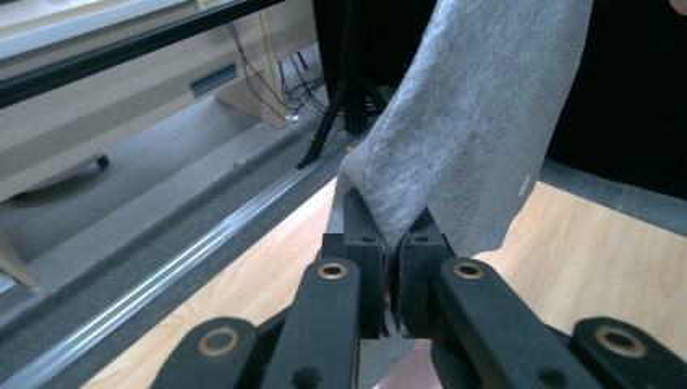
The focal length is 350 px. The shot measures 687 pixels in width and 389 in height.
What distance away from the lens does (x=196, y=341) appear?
0.186 feet

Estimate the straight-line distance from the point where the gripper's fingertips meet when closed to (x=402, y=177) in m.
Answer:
0.026

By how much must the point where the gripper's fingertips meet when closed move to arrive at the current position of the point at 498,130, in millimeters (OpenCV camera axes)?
(45, -30, 11)

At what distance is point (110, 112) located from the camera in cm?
113.8

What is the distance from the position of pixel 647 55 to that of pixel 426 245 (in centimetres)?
126.7

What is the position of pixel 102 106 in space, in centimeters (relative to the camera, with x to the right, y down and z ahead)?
(-76.9, -28.2, 111.1)

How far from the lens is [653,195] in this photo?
1293mm

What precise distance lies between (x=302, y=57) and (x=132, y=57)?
1.452 m

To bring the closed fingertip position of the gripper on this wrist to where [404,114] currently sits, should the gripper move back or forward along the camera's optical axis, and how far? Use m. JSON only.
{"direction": "back", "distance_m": 0.028}

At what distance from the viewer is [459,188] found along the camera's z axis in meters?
0.132

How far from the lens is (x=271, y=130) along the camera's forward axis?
5.693ft

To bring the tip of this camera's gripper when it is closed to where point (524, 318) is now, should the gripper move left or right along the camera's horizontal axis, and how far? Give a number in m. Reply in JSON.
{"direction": "right", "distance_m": 0.020}

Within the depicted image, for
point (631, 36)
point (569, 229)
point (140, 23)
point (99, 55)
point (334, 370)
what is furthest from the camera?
point (140, 23)

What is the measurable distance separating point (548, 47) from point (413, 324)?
0.102m

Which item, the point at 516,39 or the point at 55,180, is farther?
the point at 55,180

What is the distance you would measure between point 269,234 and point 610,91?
45.21 inches

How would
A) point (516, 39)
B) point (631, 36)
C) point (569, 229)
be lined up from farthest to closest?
point (631, 36) → point (569, 229) → point (516, 39)

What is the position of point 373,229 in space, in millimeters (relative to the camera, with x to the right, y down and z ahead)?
(7, 8, 86)

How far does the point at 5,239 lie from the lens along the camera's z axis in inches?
49.86

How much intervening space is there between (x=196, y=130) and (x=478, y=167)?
1.844m

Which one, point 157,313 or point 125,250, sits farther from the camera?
point 125,250

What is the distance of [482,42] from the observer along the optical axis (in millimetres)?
89

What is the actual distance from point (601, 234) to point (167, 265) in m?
1.196

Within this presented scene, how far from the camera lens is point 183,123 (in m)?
1.814

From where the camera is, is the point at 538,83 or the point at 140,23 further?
the point at 140,23

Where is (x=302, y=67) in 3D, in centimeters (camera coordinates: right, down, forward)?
(-26.1, -79.4, 218.9)

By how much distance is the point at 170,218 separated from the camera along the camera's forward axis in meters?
1.358
